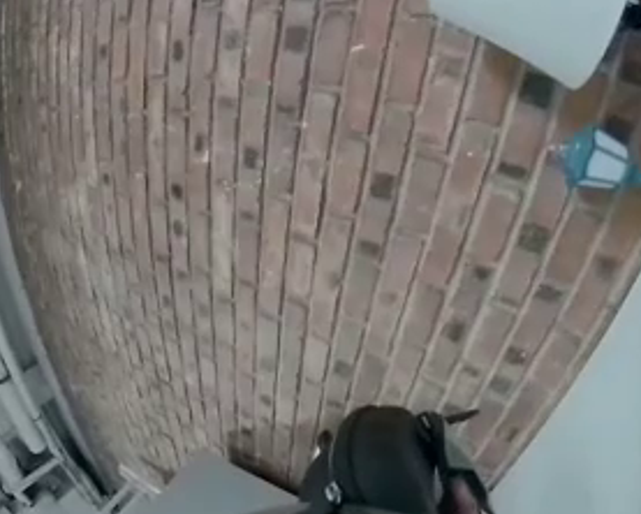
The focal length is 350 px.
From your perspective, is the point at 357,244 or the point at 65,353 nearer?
the point at 357,244

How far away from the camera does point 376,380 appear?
0.65 meters

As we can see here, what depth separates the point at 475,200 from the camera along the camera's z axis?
0.48 meters

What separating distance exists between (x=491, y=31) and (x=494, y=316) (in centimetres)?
39.6

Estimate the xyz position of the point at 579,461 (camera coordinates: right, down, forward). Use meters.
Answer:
(0.362, 0.269, 0.354)

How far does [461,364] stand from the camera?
0.56 meters

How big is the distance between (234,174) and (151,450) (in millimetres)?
1237

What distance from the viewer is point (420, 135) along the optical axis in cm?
49.1

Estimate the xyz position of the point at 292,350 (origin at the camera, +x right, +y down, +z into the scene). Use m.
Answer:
(-0.060, 0.196, 0.716)

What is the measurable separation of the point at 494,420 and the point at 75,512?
93.33 inches

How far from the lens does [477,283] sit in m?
0.51

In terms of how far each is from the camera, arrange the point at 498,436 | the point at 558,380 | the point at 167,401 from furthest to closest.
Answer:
the point at 167,401 > the point at 498,436 > the point at 558,380

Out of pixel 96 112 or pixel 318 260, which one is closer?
pixel 318 260

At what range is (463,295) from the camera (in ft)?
1.74

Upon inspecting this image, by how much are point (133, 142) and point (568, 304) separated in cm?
88.3

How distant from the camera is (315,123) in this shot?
0.55 meters

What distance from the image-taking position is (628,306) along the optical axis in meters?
0.40

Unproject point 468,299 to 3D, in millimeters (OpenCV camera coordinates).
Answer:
(236, 63, 527)

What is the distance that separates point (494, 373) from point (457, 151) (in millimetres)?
372

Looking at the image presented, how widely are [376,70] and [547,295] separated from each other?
0.41 metres

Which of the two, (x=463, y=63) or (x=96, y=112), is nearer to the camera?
(x=463, y=63)

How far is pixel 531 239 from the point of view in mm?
461

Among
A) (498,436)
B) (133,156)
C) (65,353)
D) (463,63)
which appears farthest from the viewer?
(65,353)
